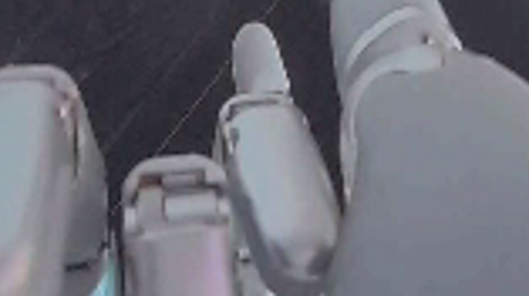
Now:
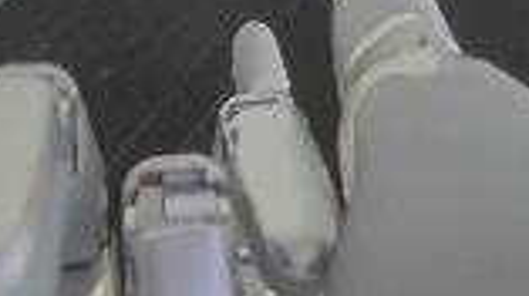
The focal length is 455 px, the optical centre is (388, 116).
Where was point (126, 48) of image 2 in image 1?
[104, 50]
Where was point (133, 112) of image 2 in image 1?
[112, 114]
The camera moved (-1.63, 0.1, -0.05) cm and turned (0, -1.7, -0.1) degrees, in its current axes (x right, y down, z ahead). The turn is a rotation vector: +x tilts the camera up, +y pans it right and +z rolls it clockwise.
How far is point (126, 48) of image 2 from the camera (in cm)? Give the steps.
In image 1: (104, 50)
Lens distortion: too large to triangulate
Estimated depth ≈ 70.8 cm
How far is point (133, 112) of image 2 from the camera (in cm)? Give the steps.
In image 1: (112, 114)
Lens distortion: too large to triangulate
Estimated depth ≈ 71.9 cm
